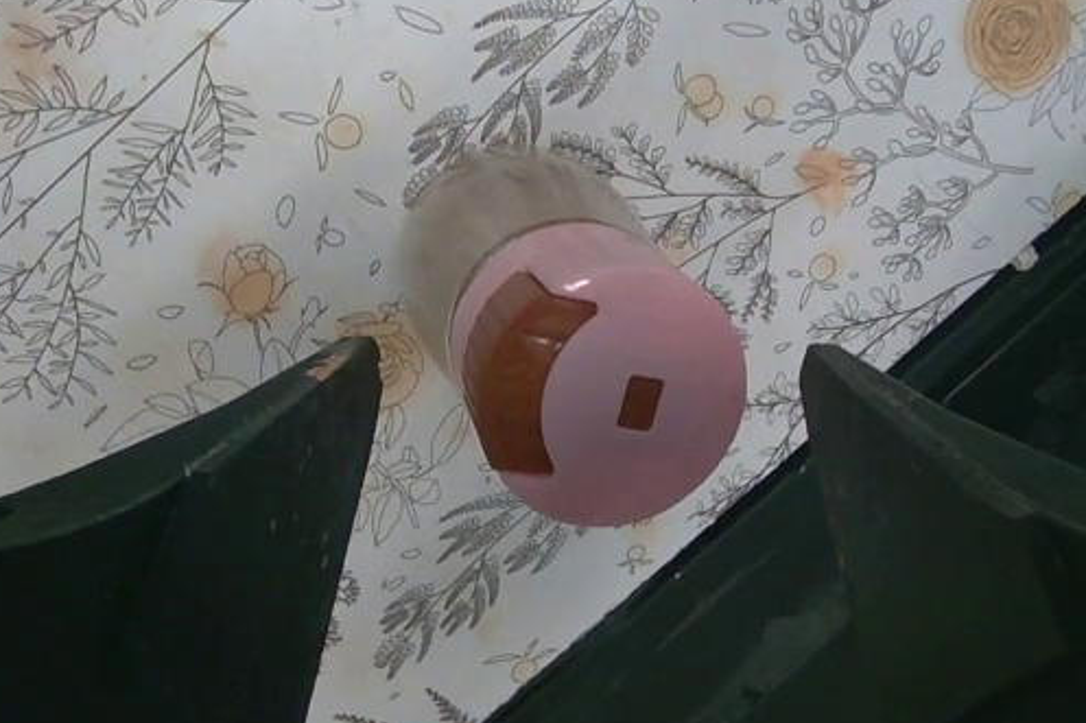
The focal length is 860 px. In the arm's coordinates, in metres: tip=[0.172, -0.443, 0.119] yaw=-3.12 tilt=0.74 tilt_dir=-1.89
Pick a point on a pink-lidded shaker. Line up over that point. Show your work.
Pink-lidded shaker: at (597, 363)
Where the gripper would land: (589, 360)
Gap right in the picture ≈ -0.002 m
Gap up in the picture ≈ 0.004 m
Picture right, in the arm's axes = (cos(yaw), sin(yaw)) = (cos(-3.12), sin(-3.12)) = (-1.000, -0.022)
Picture up, in the arm's axes = (-sin(yaw), cos(yaw)) = (0.022, -1.000)
Move = gap right · picture right + gap up · picture up = -0.002 · (-1.000, -0.022) + 0.004 · (0.022, -1.000) = (0.002, -0.004) m
Target = tip + move = (0.172, -0.443) + (0.002, -0.004) = (0.174, -0.447) m
Length of the move = √(0.002² + (-0.004)²) = 0.004 m
Lined up before the move (within 0.02 m)? 0.004 < 0.02, so yes
